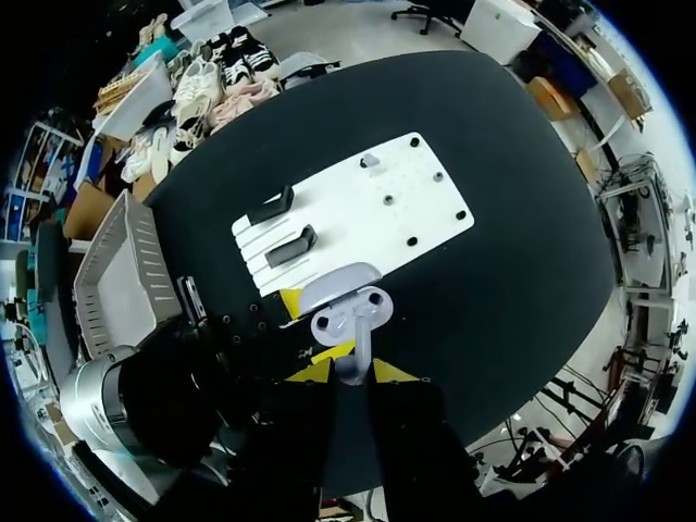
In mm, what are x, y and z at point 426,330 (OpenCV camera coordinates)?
(98, 76, 287)

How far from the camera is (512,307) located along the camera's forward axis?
0.286 m

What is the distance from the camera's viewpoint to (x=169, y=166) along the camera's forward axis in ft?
1.721

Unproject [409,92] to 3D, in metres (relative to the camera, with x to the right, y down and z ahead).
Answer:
(0.095, -0.302, 0.289)

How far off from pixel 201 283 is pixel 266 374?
0.237 m

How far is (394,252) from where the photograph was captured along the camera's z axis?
0.280 m

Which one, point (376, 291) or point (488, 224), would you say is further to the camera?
point (488, 224)

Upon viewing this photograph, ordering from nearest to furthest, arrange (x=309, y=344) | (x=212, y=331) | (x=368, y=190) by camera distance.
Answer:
(x=212, y=331)
(x=309, y=344)
(x=368, y=190)

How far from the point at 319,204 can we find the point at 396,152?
129mm

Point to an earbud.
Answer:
[362,346]

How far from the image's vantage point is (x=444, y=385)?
28.8 cm

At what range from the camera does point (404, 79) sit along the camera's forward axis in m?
0.289

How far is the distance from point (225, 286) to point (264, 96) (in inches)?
21.19

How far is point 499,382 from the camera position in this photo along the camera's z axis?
287 millimetres

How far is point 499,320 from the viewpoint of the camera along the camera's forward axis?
11.27 inches

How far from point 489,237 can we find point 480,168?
11.0cm

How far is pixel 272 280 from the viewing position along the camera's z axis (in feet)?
0.923

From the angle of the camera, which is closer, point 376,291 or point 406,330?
point 376,291
